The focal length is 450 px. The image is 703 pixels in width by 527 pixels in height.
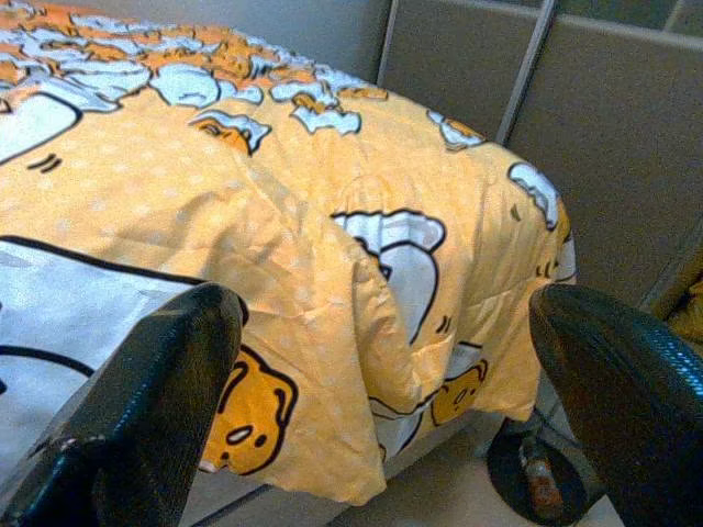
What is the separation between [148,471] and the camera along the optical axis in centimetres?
6.2

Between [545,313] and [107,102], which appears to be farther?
[107,102]

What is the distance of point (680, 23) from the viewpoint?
101.6 cm

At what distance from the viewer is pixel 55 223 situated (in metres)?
0.317

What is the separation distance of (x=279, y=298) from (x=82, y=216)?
0.515 ft

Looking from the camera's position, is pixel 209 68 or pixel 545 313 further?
pixel 209 68

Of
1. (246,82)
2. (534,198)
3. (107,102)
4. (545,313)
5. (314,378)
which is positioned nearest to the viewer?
(545,313)

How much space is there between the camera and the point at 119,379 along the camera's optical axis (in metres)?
0.064

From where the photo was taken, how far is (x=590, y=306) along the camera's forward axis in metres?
0.084

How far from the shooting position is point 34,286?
29.4 centimetres

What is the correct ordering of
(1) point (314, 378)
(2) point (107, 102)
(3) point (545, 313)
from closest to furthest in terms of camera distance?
(3) point (545, 313) < (1) point (314, 378) < (2) point (107, 102)

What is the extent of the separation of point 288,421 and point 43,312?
0.194 m

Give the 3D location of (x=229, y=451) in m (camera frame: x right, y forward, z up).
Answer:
(-0.103, 0.373, -0.163)

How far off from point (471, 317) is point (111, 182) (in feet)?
1.465

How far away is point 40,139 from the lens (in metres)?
0.367

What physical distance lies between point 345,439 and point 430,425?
31.5cm

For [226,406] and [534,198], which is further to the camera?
[534,198]

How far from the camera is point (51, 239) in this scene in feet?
1.017

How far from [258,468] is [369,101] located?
632 millimetres

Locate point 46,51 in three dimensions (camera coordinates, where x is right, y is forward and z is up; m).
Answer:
(-0.530, 0.775, 0.358)

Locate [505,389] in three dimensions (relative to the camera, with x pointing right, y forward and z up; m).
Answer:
(0.243, 0.708, -0.209)

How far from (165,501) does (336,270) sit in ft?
1.039

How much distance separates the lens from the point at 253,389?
0.379 m
